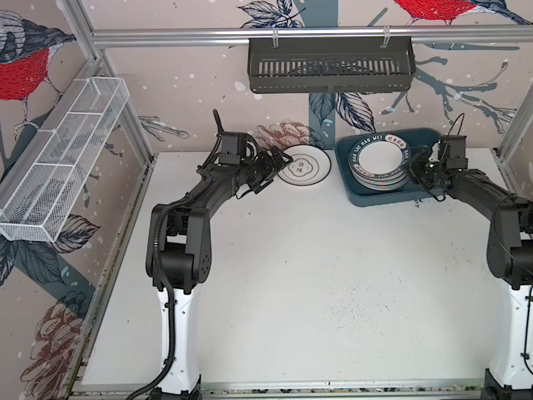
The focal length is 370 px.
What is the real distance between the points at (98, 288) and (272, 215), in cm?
49.8
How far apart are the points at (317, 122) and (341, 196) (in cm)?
25.7
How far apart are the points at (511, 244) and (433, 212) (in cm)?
48.1
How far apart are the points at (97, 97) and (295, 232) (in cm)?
61.2
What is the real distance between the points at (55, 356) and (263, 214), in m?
0.580
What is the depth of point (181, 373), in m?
0.637
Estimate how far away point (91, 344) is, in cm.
86.7
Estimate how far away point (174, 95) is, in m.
1.093
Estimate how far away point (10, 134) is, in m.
0.725
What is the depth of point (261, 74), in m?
0.942
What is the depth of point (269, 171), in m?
0.944
